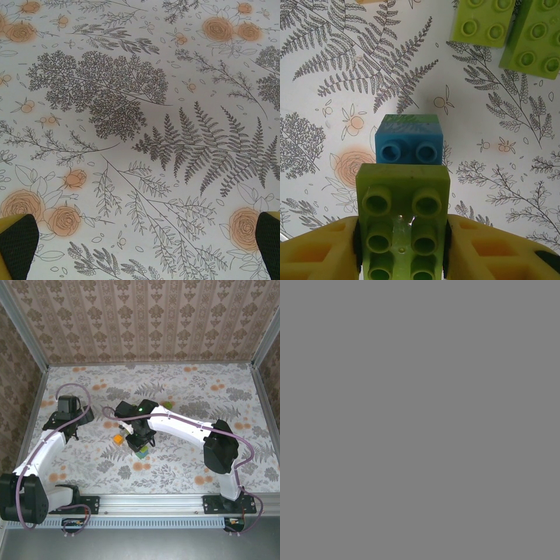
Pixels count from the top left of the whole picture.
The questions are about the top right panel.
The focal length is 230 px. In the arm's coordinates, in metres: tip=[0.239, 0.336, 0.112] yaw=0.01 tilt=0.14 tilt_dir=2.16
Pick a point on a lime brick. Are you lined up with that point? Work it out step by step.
Lime brick: at (403, 198)
Spot straight below the gripper: (401, 226)
Error right in the picture ≈ 0.001 m
Error up in the picture ≈ 0.019 m
Picture right, in the arm's axes = (cos(yaw), sin(yaw)) = (cos(0.01), sin(0.01)) = (1.000, 0.010)
Picture up, in the arm's axes = (-sin(yaw), cos(yaw)) = (-0.010, 1.000)
Move = error right × picture right + error up × picture up = 0.001 × (1.000, 0.010) + 0.019 × (-0.010, 1.000) = (0.001, 0.019) m
Goal = tip + move = (0.239, 0.336) + (0.001, 0.019) = (0.240, 0.355) m
Distance to move = √(0.001² + 0.019²) = 0.019 m
Lined up (within 0.02 m)? 0.019 < 0.02, so yes
